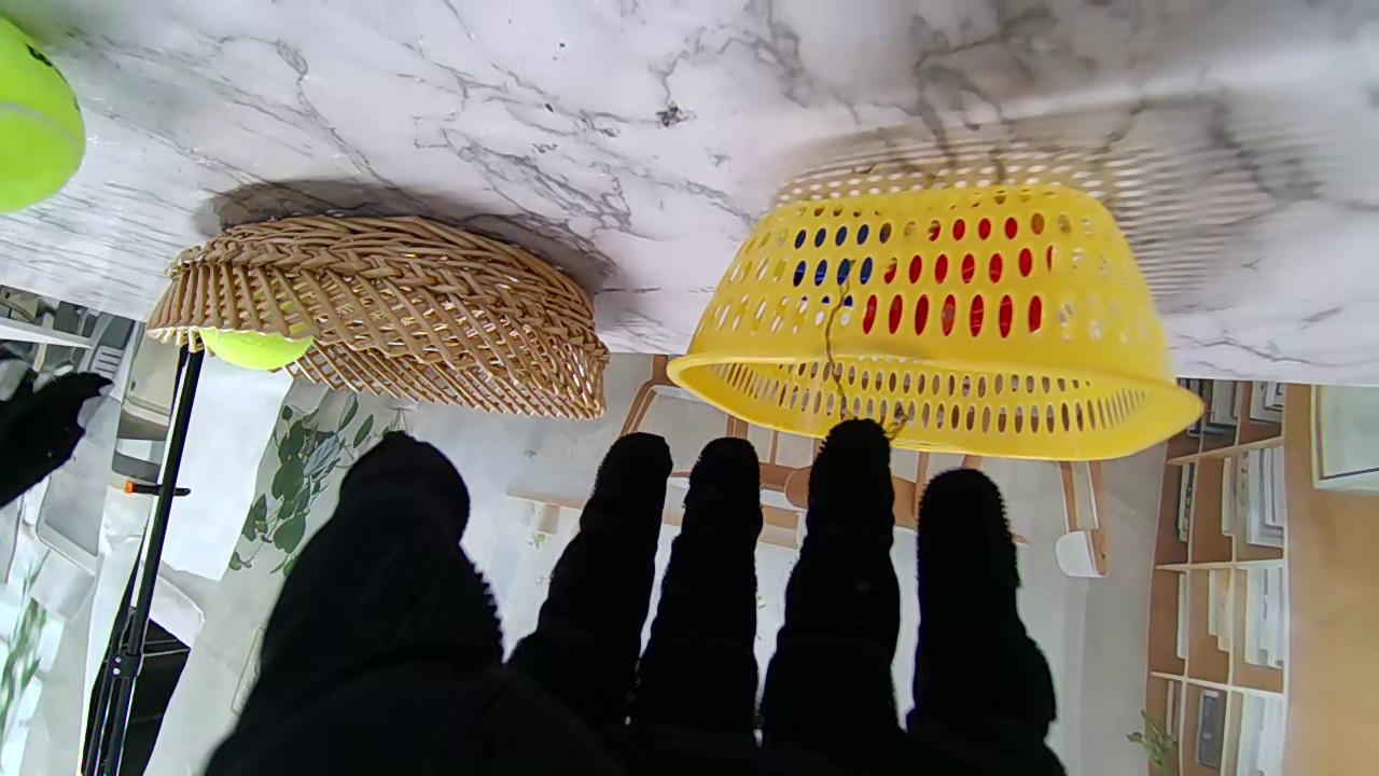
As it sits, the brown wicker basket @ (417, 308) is 3 inches tall.
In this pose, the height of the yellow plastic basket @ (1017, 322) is 3 inches.
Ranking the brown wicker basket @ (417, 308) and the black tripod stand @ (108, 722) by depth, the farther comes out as the black tripod stand.
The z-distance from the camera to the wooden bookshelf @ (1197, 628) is 24 inches.
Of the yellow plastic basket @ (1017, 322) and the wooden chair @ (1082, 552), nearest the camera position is the yellow plastic basket.
